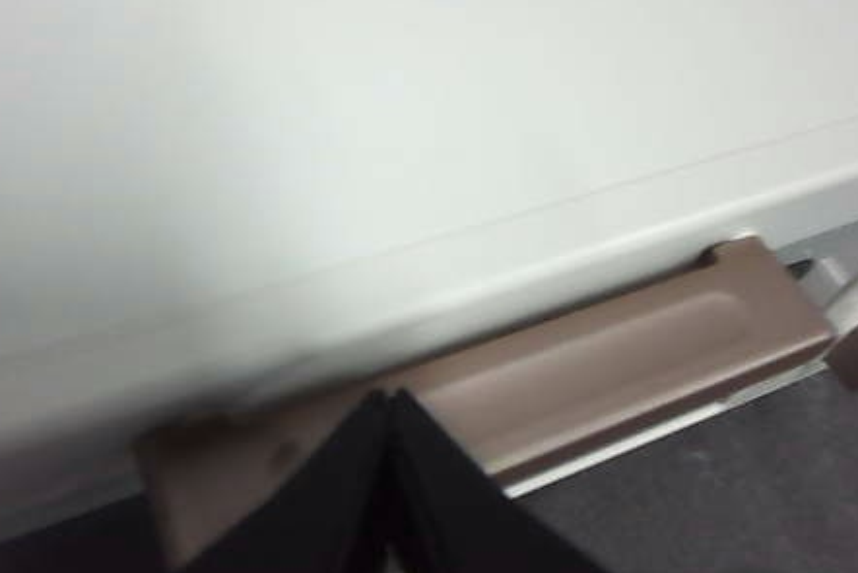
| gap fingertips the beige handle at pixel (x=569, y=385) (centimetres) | 5.1 |
